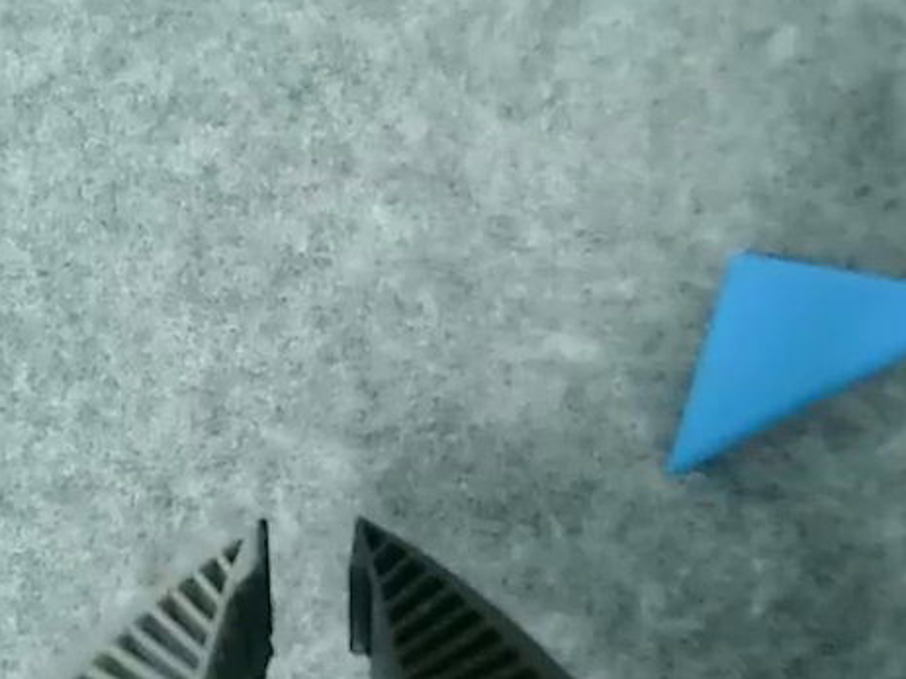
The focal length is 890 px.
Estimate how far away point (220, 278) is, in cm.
14.7
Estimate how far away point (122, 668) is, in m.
0.10
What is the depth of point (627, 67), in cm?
13.4
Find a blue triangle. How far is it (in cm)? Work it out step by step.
Pixel: (809, 351)
Opposite edges: (760, 255), (831, 392)
Apparent span = sqrt((831 - 760)^2 + (392 - 255)^2) = 154 px
Real span: about 2.1 cm
Distance = focal length * real span / apparent span = 890 * 2.1 / 154 = 12.1 cm
